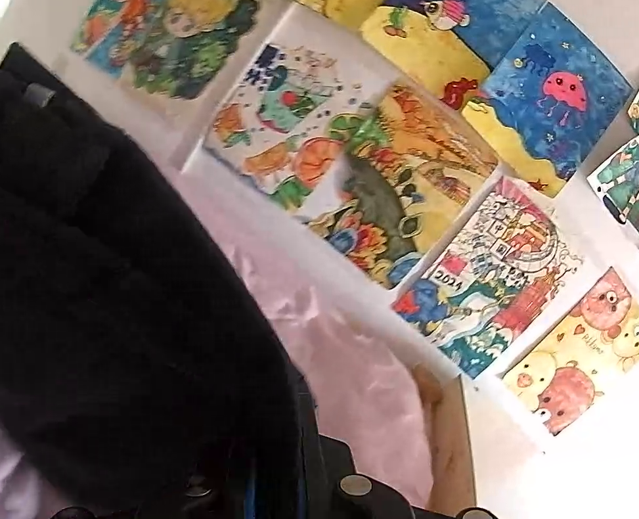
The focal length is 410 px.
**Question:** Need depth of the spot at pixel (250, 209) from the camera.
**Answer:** Around 878 mm

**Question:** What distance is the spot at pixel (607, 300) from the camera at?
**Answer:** Around 746 mm

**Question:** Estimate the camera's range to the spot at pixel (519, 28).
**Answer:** Around 661 mm

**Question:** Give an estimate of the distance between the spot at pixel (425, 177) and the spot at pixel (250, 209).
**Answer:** Around 377 mm

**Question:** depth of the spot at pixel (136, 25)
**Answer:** Around 815 mm

